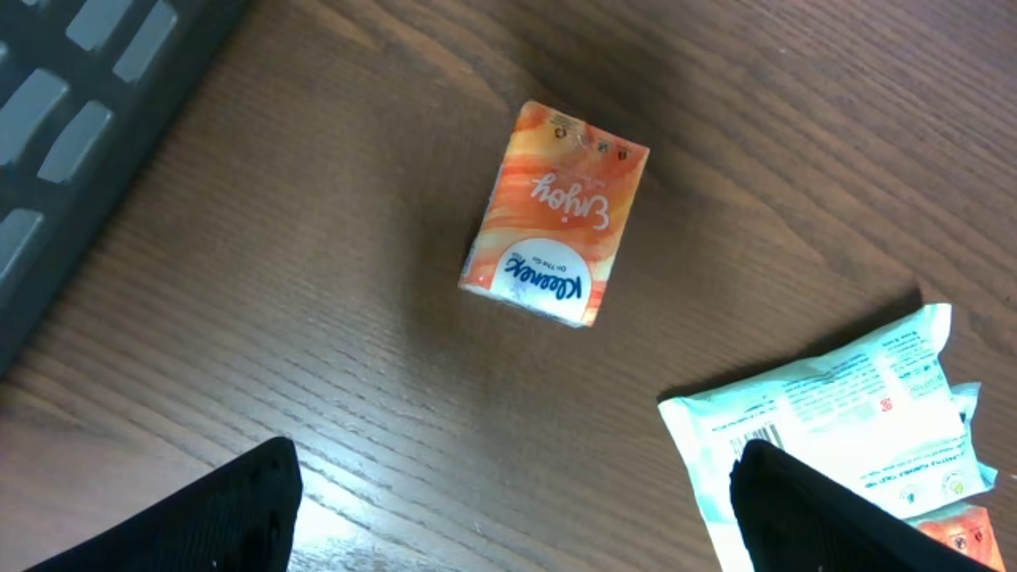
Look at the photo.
Quick check: the orange tissue pack at [560, 205] wider than 8 cm?
Answer: No.
How big is the orange tissue pack at [560, 205] along its longest side?
Answer: At full length, the orange tissue pack at [560, 205] measures close to 7.4 cm.
